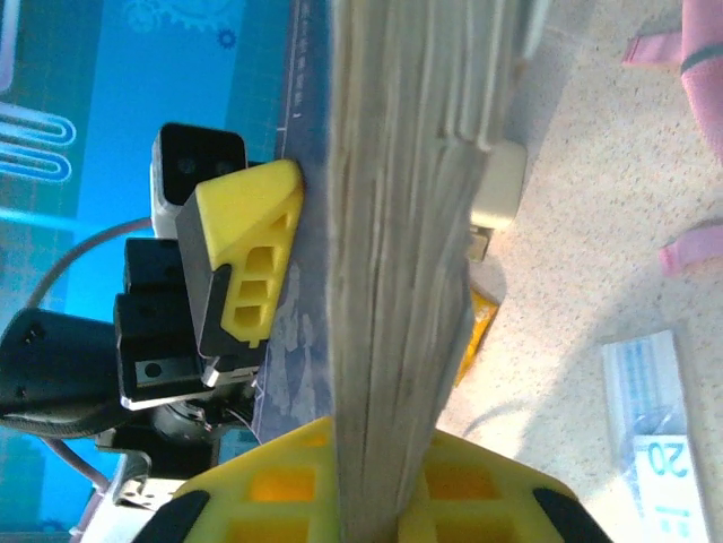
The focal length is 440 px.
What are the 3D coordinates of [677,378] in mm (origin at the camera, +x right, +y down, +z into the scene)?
(255, 83, 355)

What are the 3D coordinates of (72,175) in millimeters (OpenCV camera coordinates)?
(-432, -149, 651)

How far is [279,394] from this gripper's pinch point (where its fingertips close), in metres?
0.072

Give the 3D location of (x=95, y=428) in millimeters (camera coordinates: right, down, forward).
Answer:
(-138, 78, 226)

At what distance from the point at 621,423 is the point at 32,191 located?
2.629 feet

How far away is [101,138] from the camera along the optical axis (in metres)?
0.654

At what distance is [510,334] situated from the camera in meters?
0.576

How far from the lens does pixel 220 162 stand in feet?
0.695

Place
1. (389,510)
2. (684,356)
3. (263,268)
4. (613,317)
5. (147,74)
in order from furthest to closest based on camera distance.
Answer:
1. (147,74)
2. (613,317)
3. (684,356)
4. (263,268)
5. (389,510)

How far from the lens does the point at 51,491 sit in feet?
2.325

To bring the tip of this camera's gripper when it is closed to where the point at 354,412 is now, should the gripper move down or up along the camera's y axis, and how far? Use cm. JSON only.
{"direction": "up", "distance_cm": 1.7}

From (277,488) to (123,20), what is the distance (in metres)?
0.777

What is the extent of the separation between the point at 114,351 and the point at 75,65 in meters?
0.602

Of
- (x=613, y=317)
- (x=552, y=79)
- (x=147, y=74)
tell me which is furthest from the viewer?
(x=147, y=74)

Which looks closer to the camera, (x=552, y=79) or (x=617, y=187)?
(x=617, y=187)

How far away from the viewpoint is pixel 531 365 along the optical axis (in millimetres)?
526

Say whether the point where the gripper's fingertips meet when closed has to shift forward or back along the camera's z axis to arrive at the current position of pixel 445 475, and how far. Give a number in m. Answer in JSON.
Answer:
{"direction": "back", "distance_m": 0.022}

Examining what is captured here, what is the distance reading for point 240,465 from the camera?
7.0 centimetres

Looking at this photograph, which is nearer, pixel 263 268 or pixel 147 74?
pixel 263 268

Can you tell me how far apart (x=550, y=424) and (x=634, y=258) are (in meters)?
0.197

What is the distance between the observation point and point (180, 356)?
0.177 metres

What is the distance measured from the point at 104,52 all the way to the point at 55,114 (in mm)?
115

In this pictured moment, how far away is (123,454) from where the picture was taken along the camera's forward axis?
26.6cm

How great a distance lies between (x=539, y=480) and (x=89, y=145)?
76.3cm

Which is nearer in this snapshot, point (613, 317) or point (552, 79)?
point (613, 317)

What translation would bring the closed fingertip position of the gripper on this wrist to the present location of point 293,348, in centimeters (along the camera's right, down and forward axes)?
(-2.5, -1.0, 5.4)

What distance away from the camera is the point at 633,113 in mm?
443
